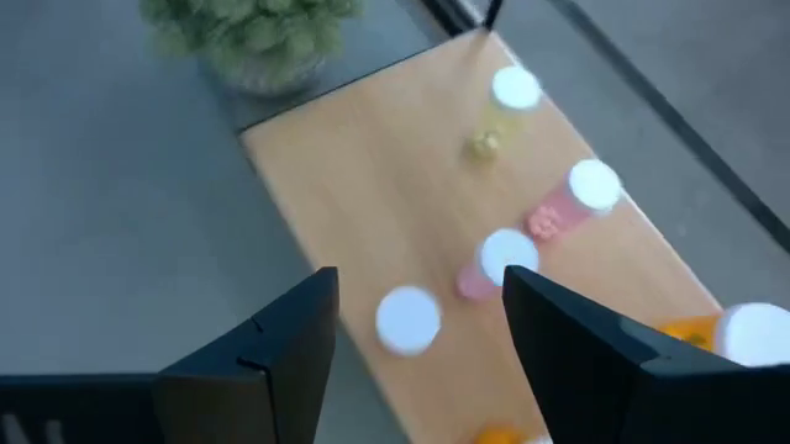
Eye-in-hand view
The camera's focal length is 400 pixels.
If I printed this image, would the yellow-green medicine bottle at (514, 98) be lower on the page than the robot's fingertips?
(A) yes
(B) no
B
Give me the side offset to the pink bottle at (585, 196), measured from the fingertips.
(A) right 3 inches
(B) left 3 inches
A
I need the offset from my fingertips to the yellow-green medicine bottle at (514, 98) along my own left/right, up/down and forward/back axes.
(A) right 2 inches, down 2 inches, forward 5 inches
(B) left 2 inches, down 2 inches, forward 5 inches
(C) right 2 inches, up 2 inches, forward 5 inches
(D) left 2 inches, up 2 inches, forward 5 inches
C
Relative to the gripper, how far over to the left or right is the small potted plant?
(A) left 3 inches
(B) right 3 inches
A
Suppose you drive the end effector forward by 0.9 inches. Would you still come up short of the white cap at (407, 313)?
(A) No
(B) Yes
B
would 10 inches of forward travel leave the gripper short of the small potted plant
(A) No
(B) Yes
A
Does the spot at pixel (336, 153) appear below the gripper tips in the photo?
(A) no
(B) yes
A
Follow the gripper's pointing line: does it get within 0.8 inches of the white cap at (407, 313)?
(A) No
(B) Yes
A
